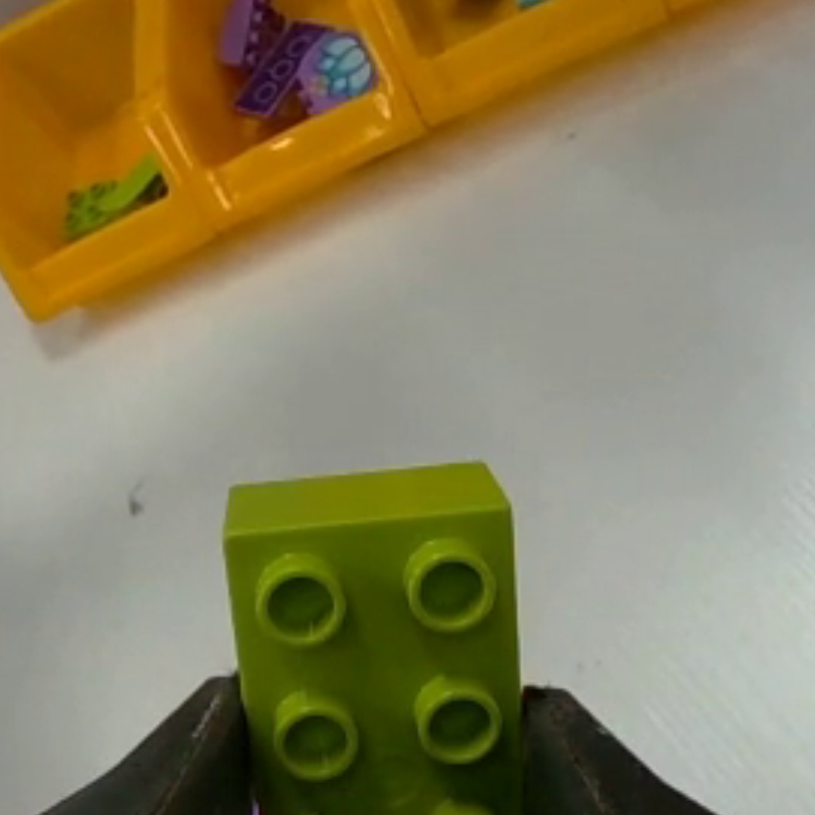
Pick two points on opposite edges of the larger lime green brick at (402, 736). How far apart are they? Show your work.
True size ≈ 2.9 cm
Endpoints: (257, 751), (517, 725)
Size in the image = √((517 − 257)² + (751 − 725)²) = 261 px
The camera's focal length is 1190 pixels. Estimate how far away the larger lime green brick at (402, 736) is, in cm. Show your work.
Depth = focal length × true size / size in the image = 1190 × 2.9 / 261 = 13.2 cm
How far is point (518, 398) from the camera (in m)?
0.506
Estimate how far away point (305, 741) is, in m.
0.133
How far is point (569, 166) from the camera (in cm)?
54.6
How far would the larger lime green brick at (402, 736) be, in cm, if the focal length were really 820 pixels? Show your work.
Depth = focal length × true size / size in the image = 820 × 2.9 / 261 = 9.1 cm
